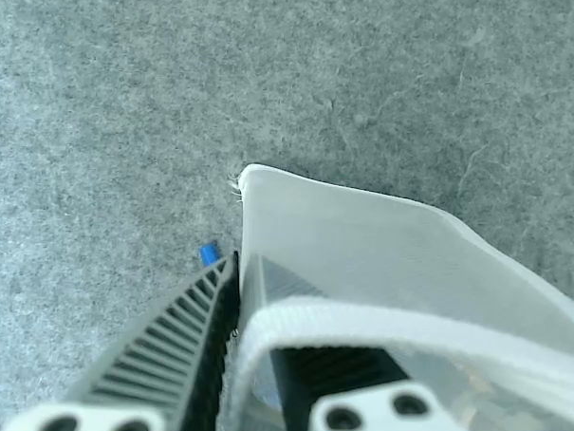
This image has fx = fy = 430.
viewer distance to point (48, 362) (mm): 250
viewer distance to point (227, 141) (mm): 261
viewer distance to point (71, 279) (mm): 251
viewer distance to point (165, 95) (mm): 258
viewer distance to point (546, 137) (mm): 278
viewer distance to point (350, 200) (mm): 252
